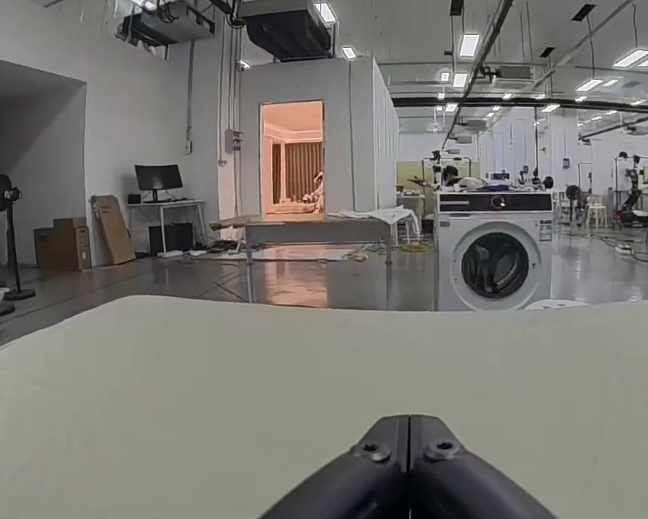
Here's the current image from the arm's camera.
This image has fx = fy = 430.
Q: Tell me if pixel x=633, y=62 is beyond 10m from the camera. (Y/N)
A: N.
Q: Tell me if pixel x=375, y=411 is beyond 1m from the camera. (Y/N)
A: N.
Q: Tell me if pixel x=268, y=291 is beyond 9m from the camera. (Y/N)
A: N.
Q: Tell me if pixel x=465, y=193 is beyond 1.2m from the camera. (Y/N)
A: Y.
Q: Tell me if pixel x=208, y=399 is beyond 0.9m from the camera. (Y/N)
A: N.
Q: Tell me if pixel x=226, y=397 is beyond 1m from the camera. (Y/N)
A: N.
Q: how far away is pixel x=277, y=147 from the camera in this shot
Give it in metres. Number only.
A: 7.59
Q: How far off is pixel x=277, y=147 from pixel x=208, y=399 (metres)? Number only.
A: 7.33
